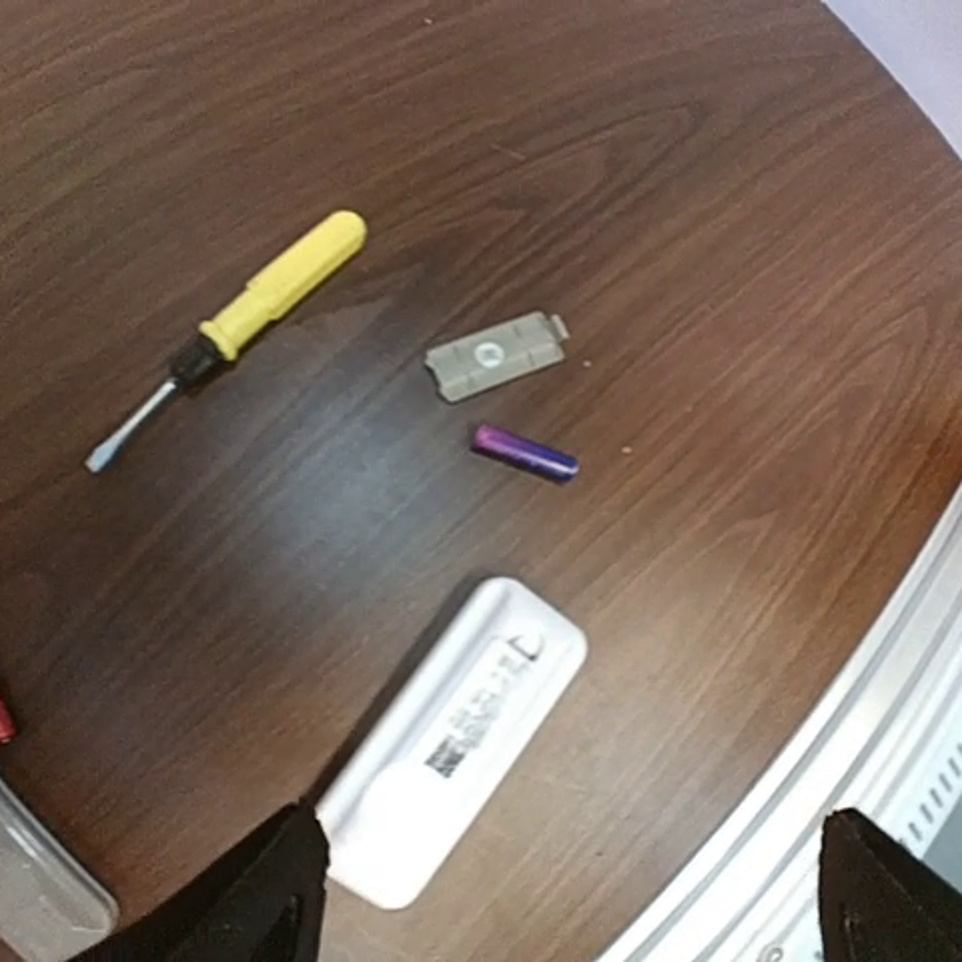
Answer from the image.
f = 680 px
**What length does the small grey rectangular cover plate at x=488, y=359 have? Use a full sentence.**
The true length of the small grey rectangular cover plate at x=488, y=359, not its pixel size, is 6.0 centimeters.

**How far away from the viewer does the small grey rectangular cover plate at x=488, y=359 sit? Use a full sentence.**
In camera coordinates, the small grey rectangular cover plate at x=488, y=359 has a depth of 27.8 centimeters.

**Say the depth of the small purple battery at x=496, y=441. Use a full sentence.**
The camera is separated from the small purple battery at x=496, y=441 by 26.6 centimeters.

